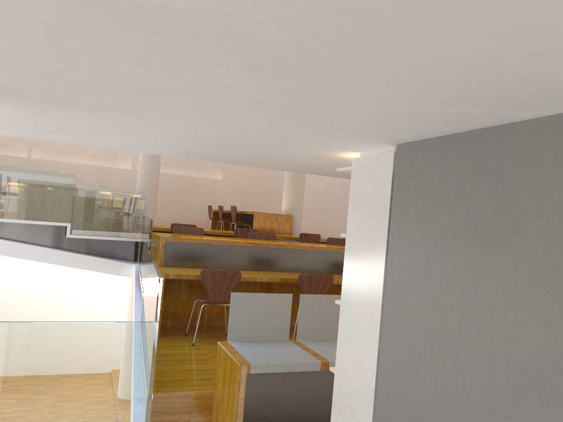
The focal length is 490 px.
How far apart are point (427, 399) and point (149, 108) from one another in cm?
142

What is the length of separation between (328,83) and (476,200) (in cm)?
68

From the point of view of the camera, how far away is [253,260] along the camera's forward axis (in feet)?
17.8

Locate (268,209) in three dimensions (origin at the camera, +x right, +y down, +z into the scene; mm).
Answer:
(-338, -36, 12737)

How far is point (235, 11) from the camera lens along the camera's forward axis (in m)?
0.84

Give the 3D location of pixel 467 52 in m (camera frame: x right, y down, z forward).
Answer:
(0.36, -0.31, 0.94)

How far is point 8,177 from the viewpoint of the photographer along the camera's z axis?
23.5 ft

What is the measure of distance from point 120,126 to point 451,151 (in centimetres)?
141

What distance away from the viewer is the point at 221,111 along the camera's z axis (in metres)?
1.68

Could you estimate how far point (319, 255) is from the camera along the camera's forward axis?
573 cm

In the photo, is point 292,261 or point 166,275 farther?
point 292,261

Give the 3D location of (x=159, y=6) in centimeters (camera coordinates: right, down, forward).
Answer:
(-21, -36, 85)

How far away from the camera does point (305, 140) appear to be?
7.01 ft

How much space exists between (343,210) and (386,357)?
29.6 feet

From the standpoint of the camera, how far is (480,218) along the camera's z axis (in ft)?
5.11

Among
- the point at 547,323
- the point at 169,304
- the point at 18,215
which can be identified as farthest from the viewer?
the point at 18,215

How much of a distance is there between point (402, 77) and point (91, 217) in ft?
24.0

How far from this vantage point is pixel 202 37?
3.22 ft

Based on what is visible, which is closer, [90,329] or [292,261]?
[90,329]

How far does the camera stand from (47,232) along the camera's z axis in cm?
760

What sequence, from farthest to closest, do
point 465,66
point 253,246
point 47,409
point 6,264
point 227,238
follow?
point 6,264 > point 227,238 > point 253,246 > point 47,409 > point 465,66

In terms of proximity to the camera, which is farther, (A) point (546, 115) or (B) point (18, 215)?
(B) point (18, 215)

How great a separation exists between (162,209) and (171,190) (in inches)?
19.4
